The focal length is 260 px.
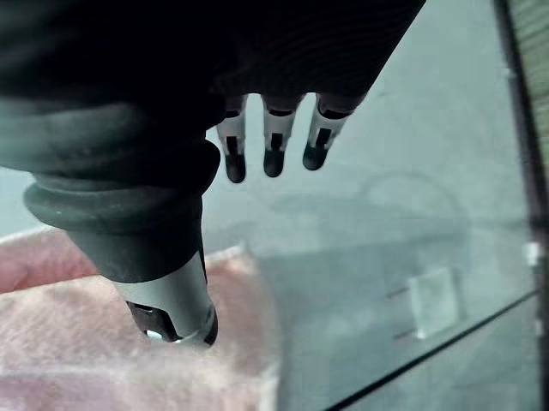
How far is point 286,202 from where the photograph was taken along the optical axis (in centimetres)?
25.7

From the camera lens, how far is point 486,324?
1.164 ft

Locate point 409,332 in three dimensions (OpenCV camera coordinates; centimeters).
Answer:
(16.8, 14.0, 30.4)

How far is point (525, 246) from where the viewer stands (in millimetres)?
397

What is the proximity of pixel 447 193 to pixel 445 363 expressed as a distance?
219 millimetres

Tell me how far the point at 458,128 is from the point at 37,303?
49.5 cm

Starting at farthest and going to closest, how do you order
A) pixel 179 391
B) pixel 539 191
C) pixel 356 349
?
pixel 539 191 > pixel 356 349 > pixel 179 391

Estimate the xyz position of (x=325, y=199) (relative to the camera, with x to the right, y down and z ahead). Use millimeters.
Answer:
(61, -16, 274)

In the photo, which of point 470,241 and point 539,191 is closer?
point 470,241

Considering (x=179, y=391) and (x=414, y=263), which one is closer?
(x=179, y=391)

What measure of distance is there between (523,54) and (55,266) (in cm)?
71.5

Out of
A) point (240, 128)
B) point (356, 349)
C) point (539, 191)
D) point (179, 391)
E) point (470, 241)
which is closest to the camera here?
point (240, 128)

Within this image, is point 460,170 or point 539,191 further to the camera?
point 539,191

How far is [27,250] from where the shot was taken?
179 mm

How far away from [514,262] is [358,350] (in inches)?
12.03

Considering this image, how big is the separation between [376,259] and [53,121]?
0.998ft

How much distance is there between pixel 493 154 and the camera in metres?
0.380

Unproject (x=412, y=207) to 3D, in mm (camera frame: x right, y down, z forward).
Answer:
(177, -8, 316)

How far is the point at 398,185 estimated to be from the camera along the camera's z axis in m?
0.311

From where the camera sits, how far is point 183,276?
71mm

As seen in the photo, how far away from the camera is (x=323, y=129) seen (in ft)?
0.433

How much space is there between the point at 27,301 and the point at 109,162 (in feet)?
0.656

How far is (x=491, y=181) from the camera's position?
1.227 ft
